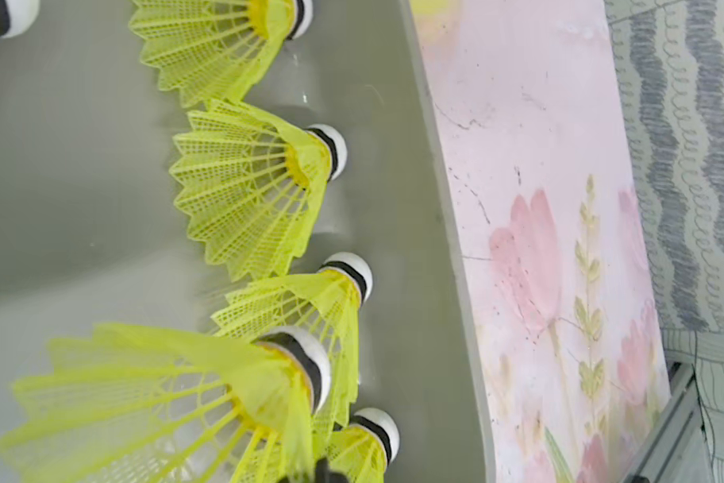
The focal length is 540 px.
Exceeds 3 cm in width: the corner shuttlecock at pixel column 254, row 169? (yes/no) Yes.
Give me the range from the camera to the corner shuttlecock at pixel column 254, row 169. Maybe 23.0 cm.
